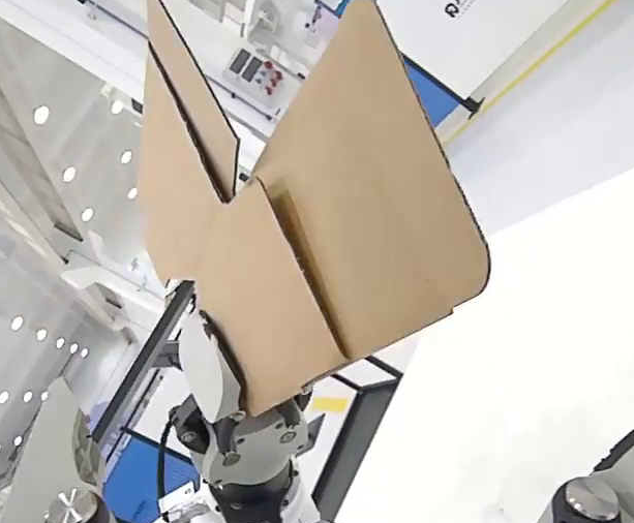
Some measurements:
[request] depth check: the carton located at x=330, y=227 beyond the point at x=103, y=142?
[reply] No
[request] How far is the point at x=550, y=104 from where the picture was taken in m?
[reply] 2.78 m
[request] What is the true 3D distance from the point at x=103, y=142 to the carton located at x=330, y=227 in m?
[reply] 6.40 m
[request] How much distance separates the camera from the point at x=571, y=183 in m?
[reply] 2.08 m
